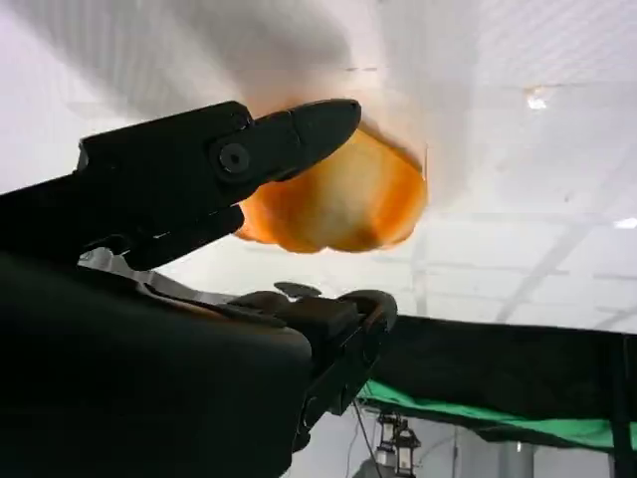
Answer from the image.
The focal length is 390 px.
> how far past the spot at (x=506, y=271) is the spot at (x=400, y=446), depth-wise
approximately 88.9cm
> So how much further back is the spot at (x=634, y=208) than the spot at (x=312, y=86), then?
approximately 3.3cm
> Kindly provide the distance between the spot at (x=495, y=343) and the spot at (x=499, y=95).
approximately 69.4cm
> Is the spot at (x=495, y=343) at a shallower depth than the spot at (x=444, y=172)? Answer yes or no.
no
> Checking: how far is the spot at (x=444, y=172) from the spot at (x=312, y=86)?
approximately 8.2cm
